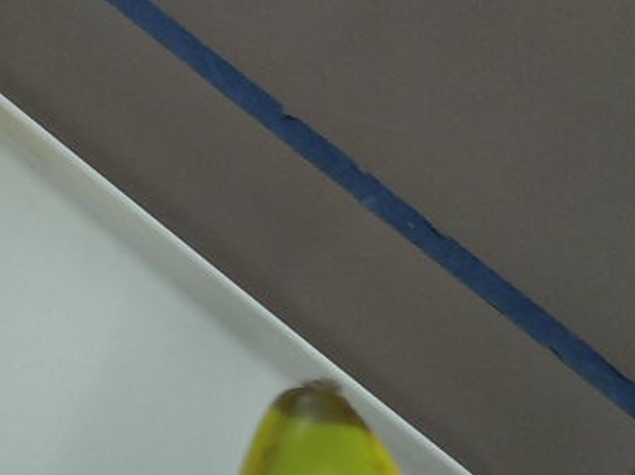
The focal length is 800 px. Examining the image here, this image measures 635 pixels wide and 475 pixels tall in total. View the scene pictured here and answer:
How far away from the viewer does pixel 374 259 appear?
10.65 inches

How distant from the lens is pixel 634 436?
0.268 meters

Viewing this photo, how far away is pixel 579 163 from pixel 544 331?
0.197 feet

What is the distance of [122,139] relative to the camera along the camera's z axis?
269mm

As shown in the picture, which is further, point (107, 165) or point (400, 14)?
point (400, 14)

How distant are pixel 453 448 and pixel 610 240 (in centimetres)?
8.9

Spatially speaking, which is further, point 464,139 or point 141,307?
point 464,139

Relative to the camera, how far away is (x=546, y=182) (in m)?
0.282

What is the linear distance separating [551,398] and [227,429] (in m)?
0.106

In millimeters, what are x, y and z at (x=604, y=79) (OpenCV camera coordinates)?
(100, -55, 291)

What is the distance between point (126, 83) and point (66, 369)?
100mm

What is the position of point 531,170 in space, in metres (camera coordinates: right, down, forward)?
(0.073, -0.023, 0.282)

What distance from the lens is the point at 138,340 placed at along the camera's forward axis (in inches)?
10.04

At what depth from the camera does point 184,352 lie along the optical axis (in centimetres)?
25.6

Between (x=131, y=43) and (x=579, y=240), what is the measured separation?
0.168 metres

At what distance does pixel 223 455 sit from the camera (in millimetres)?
251

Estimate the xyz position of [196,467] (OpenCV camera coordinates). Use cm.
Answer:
(-3.8, 7.3, 24.9)

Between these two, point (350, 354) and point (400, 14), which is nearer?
point (350, 354)

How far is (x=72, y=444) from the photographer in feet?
0.810

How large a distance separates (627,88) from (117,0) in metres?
0.182

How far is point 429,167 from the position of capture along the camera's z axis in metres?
0.279
